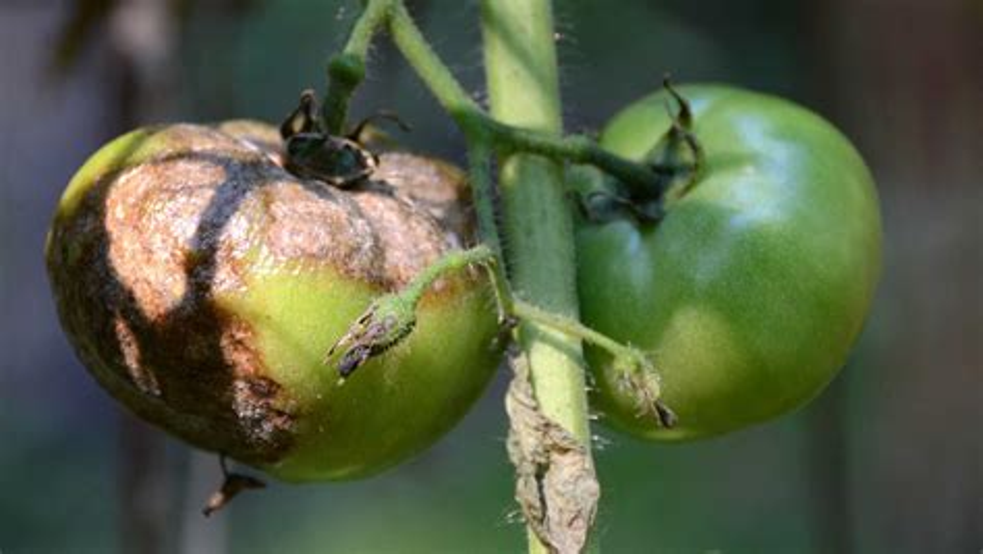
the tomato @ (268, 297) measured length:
0.069 m
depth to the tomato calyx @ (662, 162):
0.397 m
